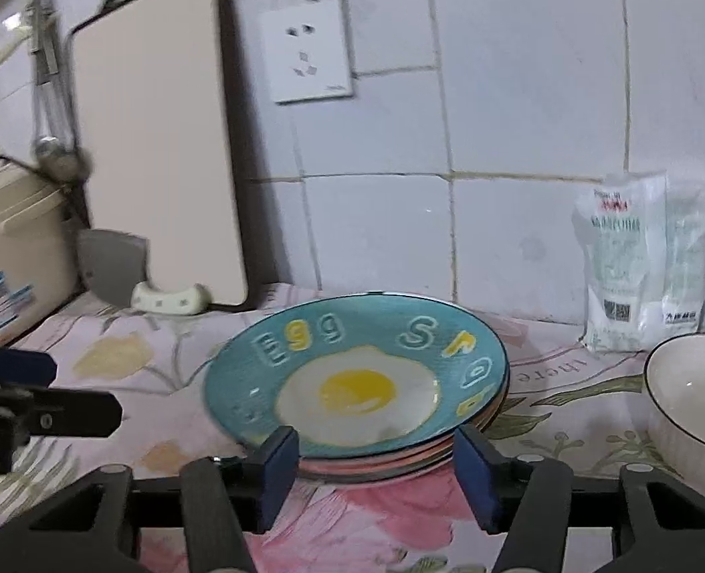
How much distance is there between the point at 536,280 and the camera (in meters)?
0.43

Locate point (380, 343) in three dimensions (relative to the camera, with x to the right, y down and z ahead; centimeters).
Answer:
(2.2, 4.5, 39.2)

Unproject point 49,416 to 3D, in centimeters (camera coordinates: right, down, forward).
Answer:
(-10.9, 4.4, 14.9)

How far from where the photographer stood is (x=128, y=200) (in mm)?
552

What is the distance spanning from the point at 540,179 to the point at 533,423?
19.8 centimetres

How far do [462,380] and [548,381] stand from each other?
8.1cm

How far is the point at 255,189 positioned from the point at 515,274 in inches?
11.07

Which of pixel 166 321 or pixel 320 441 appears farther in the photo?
pixel 166 321

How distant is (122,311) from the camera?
22.63 inches

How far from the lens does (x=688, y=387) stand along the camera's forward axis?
10.67 inches

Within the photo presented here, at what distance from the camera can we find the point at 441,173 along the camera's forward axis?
0.42 metres

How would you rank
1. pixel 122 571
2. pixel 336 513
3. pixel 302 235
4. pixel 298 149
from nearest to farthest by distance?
pixel 122 571
pixel 336 513
pixel 298 149
pixel 302 235

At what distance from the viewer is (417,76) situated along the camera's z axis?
1.281 ft

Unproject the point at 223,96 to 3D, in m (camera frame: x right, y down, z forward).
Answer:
(-0.125, -0.184, 0.445)

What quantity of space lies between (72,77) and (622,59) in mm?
616

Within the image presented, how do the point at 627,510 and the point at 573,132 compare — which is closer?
the point at 627,510

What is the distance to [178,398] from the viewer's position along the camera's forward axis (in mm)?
401

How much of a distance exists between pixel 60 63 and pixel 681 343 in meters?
0.77

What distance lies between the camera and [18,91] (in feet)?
2.08

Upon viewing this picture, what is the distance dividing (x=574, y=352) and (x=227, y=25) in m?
0.44

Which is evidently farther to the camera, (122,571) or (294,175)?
(294,175)

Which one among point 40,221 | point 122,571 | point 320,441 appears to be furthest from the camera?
point 40,221

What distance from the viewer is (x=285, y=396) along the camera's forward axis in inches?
13.73
